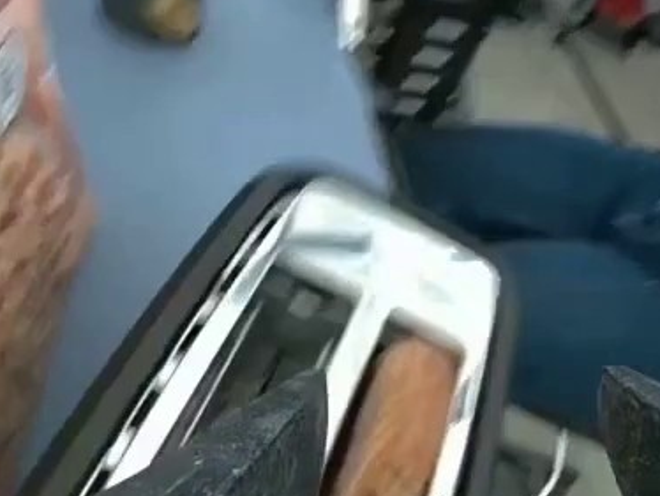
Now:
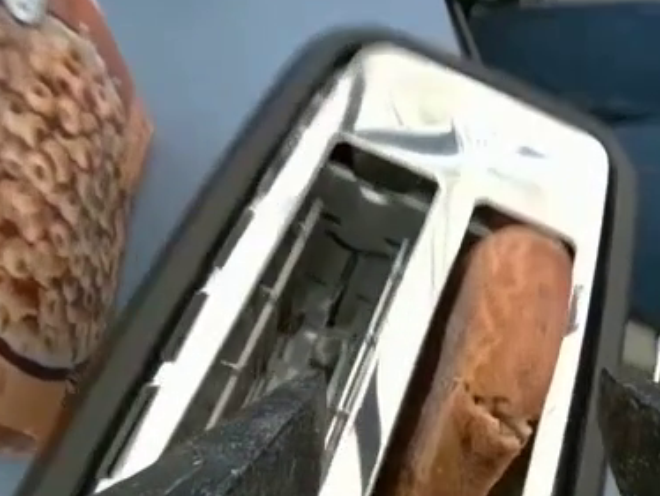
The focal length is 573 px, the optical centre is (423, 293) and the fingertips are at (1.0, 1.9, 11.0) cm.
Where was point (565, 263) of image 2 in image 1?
[455, 374]
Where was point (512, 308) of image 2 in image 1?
[411, 400]
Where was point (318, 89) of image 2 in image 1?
[268, 211]
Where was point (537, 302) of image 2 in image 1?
[429, 398]
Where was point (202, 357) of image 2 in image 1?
[156, 436]
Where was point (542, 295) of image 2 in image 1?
[434, 393]
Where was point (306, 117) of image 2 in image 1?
[257, 235]
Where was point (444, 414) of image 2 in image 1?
[354, 483]
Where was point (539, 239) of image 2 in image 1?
[435, 352]
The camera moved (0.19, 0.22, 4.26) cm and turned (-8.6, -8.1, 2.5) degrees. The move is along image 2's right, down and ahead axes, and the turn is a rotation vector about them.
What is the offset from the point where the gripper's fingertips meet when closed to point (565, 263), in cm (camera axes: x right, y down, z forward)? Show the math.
Match in image 1: (455, 374)
Lens distortion: small
With the camera's turn undone = (455, 374) rotated by (8.6, 8.1, -2.5) degrees = (539, 285)
Shift in x = 539 - 565 = -26 px
Pixels from centre = 539 - 423 = 116 px
Depth = (focal length · move right - pixels from centre · move ahead) / shift = (573 · 0.19 - 116 · 4.26) / (-26) = (108.87 - 494.16) / (-26) = -385.29 / (-26) = 14.8 cm
Right of the camera = (x - centre x) · depth / focal length = (565 - 423) · 14.8 / 573 = 3.7 cm
Down from the camera = (y - centre y) · depth / focal length = (263 - 293) · 14.8 / 573 = -0.8 cm
From the fingertips = (right, down, depth) - fingertips = (3.7, -0.8, 14.8) - (1.0, 1.9, 11.0) = (2.7, -2.7, 3.8) cm
Between the fingers? no
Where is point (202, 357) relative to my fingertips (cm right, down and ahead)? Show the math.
Match in image 1: (156, 436)
Lens distortion: small
With the camera's turn undone = (156, 436) rotated by (8.6, 8.1, -2.5) degrees = (259, 351)
Shift in x = 259 - 202 = 57 px
Pixels from centre = 259 - 423 = -164 px
Depth = (focal length · move right - pixels from centre · move ahead) / shift = (573 · 0.19 - (-164) · 4.26) / 57 = (108.87 - (-698.64)) / 57 = 807.51 / 57 = 14.2 cm
Right of the camera = (x - centre x) · depth / focal length = (202 - 423) · 14.2 / 573 = -5.5 cm
Down from the camera = (y - centre y) · depth / focal length = (357 - 293) · 14.2 / 573 = 1.6 cm
From the fingertips = (right, down, depth) - fingertips = (-5.5, 1.6, 14.2) - (1.0, 1.9, 11.0) = (-6.5, -0.3, 3.2) cm
Between the fingers? no
